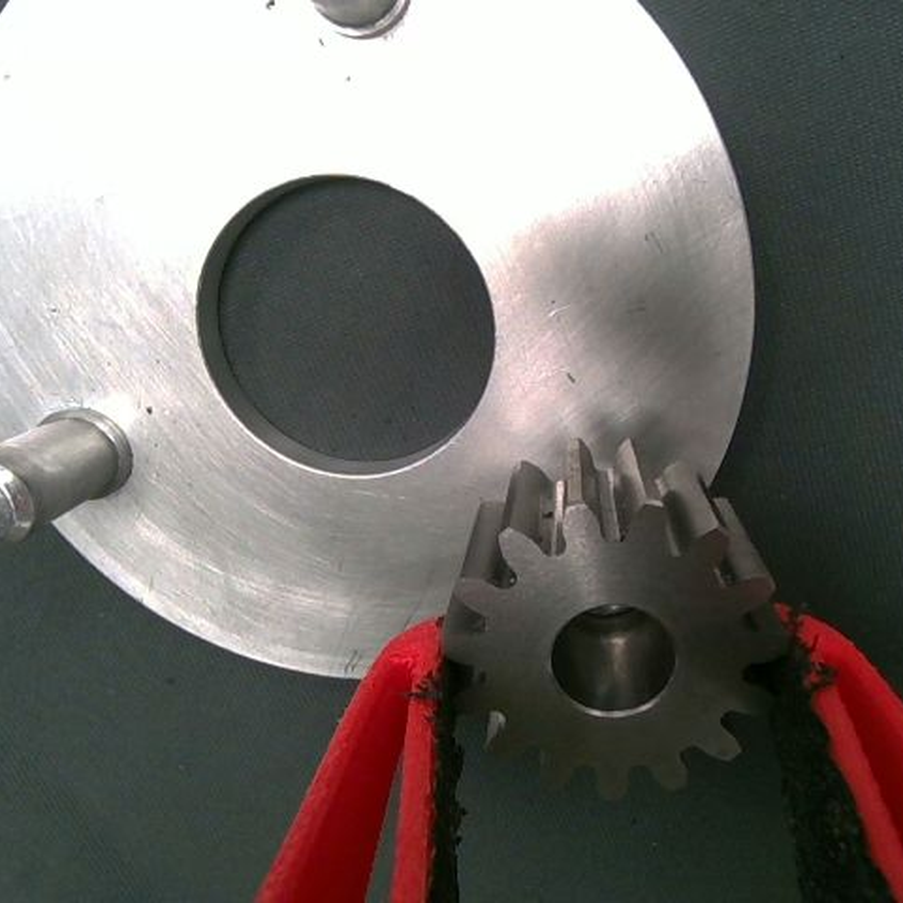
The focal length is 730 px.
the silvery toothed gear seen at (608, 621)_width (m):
0.035
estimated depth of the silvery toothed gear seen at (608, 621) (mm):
96
